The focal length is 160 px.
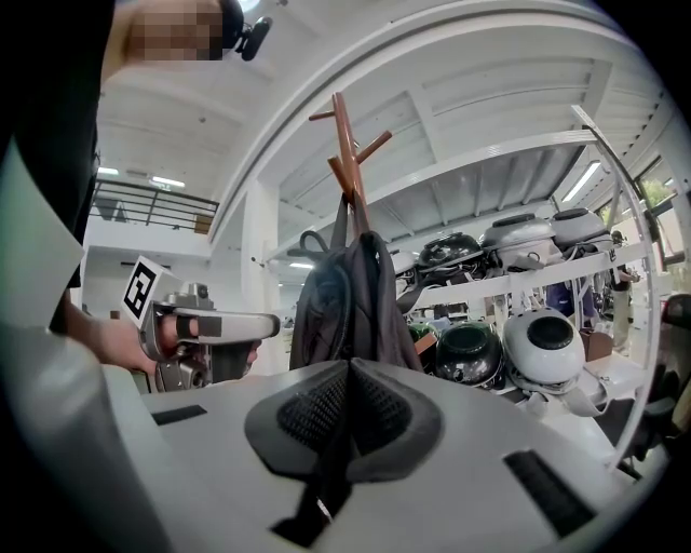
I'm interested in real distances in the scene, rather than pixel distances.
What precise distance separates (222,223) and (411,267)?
282.5 cm

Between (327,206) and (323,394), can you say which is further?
(327,206)

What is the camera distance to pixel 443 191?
0.616m

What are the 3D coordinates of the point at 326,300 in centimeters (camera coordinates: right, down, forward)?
(-2.1, 2.3, 15.8)

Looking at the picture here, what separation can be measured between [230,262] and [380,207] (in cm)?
404.3

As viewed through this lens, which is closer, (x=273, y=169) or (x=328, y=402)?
(x=328, y=402)

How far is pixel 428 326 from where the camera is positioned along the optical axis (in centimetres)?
87.2

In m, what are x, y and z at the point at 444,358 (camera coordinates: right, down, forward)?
(0.392, 0.327, 0.571)

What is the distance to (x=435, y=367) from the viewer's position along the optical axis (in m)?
0.596

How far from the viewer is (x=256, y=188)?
130.3 centimetres

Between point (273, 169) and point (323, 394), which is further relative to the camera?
point (273, 169)

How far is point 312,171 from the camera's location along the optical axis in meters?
1.664

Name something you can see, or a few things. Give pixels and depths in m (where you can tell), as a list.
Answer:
- small buckle (321,509)
- backpack (351,304): 0.150 m

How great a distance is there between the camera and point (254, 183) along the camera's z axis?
1314 millimetres

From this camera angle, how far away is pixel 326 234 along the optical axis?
930mm

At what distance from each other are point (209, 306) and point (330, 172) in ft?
6.551

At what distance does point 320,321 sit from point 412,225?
1.035m

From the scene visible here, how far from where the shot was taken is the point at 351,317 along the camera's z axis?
0.149 meters
